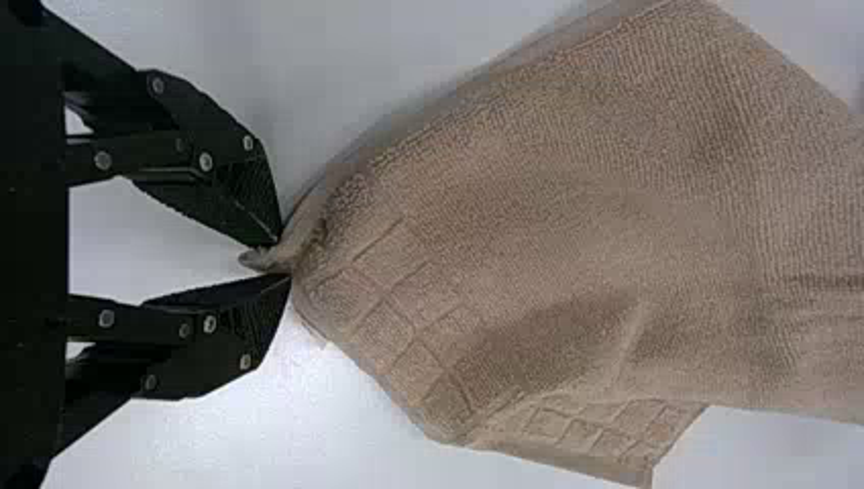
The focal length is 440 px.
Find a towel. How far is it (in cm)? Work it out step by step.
Location: (571, 255)
Edge pixels: (453, 443), (806, 73)
Apparent span = √((806 − 453)² + (443 − 73)²) = 511 px
Physical span ≈ 29.8 cm
Depth = focal length × physical span / apparent span = 440 × 29.8 / 511 = 25.7 cm
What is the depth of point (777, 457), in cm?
35.3
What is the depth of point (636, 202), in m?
0.26
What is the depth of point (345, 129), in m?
0.24
